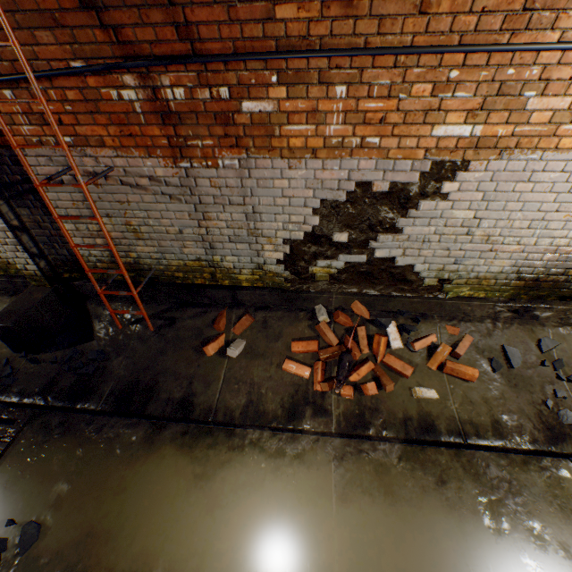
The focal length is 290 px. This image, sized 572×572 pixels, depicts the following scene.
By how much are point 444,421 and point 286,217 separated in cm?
263

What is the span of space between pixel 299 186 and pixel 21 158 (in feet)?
7.71

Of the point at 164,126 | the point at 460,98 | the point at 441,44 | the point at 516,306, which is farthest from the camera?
the point at 516,306

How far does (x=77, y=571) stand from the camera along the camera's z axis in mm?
2205

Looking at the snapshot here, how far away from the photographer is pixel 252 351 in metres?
3.46

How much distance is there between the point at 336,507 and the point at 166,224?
3.23m

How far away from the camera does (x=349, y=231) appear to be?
9.95 feet

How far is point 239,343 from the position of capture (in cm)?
345

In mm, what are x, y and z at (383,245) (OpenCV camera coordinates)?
(1051, -437, 3072)

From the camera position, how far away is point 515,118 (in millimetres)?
2230

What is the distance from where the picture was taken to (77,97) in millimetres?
2426

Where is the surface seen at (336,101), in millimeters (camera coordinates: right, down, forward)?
(400, -1463, 2268)

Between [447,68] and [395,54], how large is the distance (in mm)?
406

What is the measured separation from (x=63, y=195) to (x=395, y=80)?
3406 millimetres

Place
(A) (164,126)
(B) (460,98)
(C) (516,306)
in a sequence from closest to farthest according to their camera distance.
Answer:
(B) (460,98), (A) (164,126), (C) (516,306)

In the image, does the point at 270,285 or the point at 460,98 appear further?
the point at 270,285

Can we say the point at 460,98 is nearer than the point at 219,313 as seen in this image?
Yes

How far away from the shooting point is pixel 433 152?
245cm

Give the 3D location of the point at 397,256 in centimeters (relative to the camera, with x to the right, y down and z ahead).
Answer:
(123, -32, 316)

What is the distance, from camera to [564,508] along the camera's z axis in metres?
2.44

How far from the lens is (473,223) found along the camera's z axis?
9.34ft

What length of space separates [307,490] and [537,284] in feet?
10.9

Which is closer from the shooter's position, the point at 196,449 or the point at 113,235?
the point at 196,449
